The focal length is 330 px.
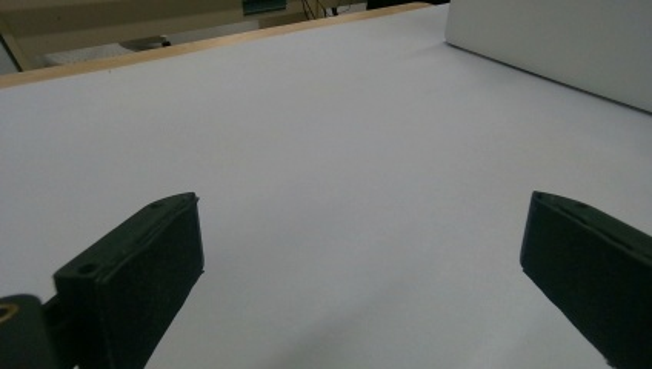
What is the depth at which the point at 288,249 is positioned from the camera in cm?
17.7

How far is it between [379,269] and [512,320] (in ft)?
0.209

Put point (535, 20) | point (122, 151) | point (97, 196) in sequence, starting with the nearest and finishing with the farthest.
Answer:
point (97, 196), point (122, 151), point (535, 20)

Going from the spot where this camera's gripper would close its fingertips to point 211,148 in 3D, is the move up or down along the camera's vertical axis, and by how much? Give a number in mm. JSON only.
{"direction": "up", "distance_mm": 34}

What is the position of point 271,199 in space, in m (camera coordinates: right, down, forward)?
(-0.034, 0.009, 0.205)

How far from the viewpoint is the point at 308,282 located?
0.532 feet

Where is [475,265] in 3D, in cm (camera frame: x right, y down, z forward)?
(7.8, 4.2, 17.3)

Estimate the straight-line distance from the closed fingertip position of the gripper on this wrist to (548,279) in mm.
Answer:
58

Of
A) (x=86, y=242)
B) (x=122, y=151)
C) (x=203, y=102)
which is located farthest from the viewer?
(x=203, y=102)

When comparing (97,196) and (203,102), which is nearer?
(97,196)

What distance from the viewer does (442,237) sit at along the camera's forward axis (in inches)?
7.33

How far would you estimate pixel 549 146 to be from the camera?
260mm

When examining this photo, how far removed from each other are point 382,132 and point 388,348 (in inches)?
6.64

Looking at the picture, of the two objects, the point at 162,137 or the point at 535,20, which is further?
the point at 535,20

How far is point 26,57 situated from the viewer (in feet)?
3.556

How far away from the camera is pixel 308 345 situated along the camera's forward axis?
5.48 inches

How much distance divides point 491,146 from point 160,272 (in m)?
0.251

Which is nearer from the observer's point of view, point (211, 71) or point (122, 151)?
point (122, 151)

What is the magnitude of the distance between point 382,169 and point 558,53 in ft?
0.831

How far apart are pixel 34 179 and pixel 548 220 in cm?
27.4

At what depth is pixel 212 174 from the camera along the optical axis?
221mm

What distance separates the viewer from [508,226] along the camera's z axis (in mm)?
194

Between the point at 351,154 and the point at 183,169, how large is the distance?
11.6 centimetres

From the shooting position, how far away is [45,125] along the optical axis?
0.850ft

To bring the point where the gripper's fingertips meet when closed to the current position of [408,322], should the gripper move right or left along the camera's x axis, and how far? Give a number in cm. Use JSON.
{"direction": "right", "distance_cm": 2.7}

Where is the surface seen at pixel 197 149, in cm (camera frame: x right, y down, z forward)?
(-9.3, -2.5, 24.1)

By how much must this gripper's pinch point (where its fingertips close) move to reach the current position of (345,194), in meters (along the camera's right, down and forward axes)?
(0.002, -0.001, 0.097)
